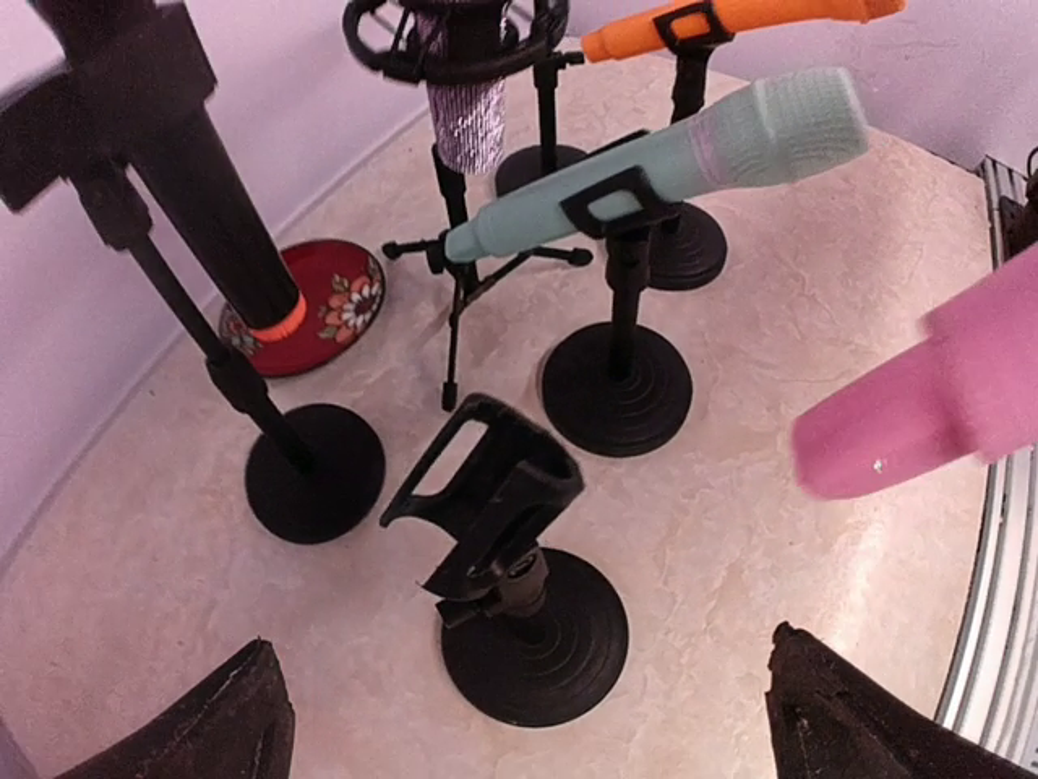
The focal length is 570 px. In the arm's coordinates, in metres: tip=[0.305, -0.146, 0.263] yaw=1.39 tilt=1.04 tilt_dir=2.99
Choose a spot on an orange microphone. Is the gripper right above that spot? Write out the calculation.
Orange microphone: pixel (686, 31)
Going straight down, the gripper lands at: (557, 710)
Gap right in the image ≈ 0.113 m
Gap up in the image ≈ 0.361 m
Image right, in the arm's axes = (cos(yaw), sin(yaw)) = (cos(1.39), sin(1.39)) = (0.180, 0.984)
Image up, in the arm's axes = (-sin(yaw), cos(yaw)) = (-0.984, 0.180)
Move = gap right × image right + gap up × image up = 0.113 × (0.180, 0.984) + 0.361 × (-0.984, 0.180) = (-0.335, 0.176) m
Goal = tip + move = (0.305, -0.146) + (-0.335, 0.176) = (-0.030, 0.030) m
Distance to move = √((-0.335)² + 0.176²) = 0.378 m
Lined up (within 0.02 m)? 0.378 ≥ 0.02, so no
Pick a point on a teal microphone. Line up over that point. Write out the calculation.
Teal microphone: pixel (787, 129)
Going straight down, the gripper lands at: (557, 710)
Gap right in the image ≈ 0.101 m
Gap up in the image ≈ 0.169 m
Image right, in the arm's axes = (cos(yaw), sin(yaw)) = (cos(1.39), sin(1.39)) = (0.180, 0.984)
Image up, in the arm's axes = (-sin(yaw), cos(yaw)) = (-0.984, 0.180)
Move = gap right × image right + gap up × image up = 0.101 × (0.180, 0.984) + 0.169 × (-0.984, 0.180) = (-0.148, 0.130) m
Goal = tip + move = (0.305, -0.146) + (-0.148, 0.130) = (0.157, -0.016) m
Distance to move = √((-0.148)² + 0.130²) = 0.197 m
Lined up before the move (within 0.02 m)? 0.197 ≥ 0.02, so no
